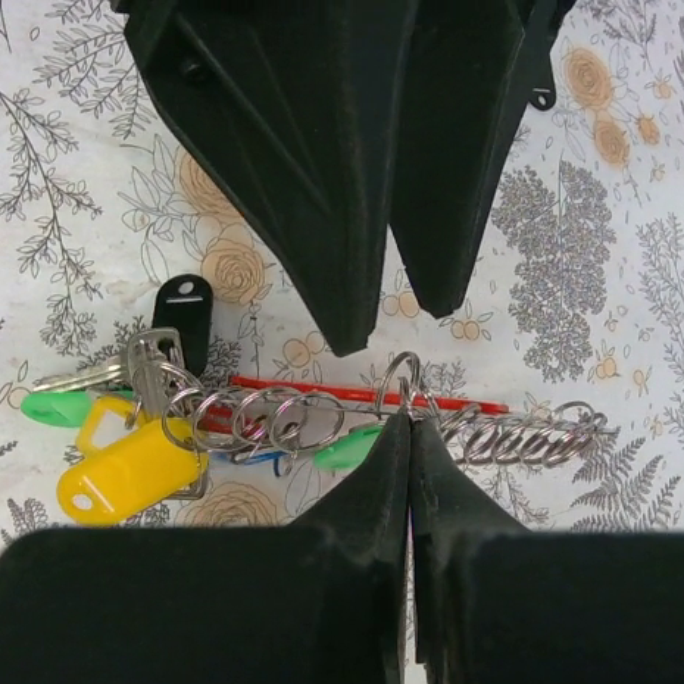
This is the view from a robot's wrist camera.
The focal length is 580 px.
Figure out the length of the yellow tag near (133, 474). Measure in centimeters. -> 3.8
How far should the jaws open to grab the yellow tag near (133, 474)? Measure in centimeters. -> 2.1
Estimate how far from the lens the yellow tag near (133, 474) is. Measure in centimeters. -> 17.2
